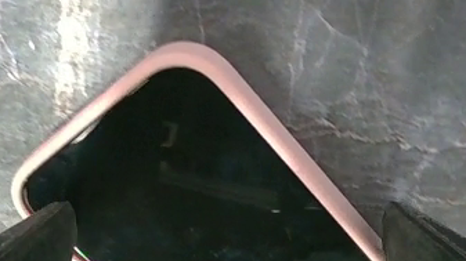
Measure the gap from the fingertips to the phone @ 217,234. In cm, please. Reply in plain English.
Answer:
The separation between the fingertips and the phone @ 217,234 measures 1.1 cm.
